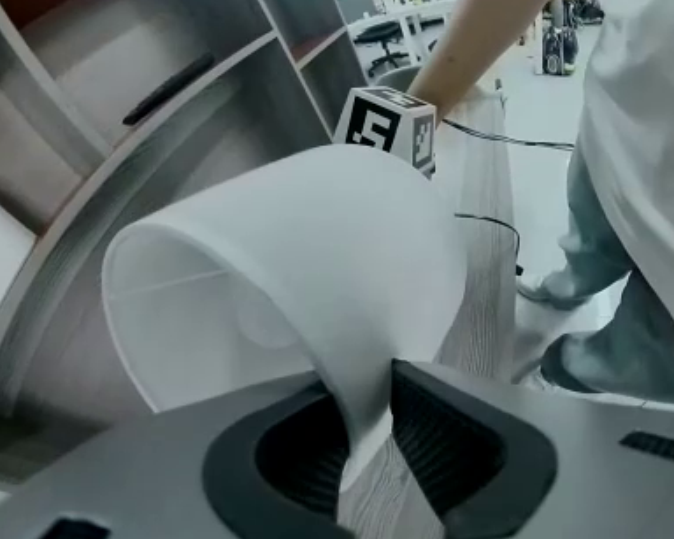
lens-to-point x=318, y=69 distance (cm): 58
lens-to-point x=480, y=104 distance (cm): 55
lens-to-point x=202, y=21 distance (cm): 32
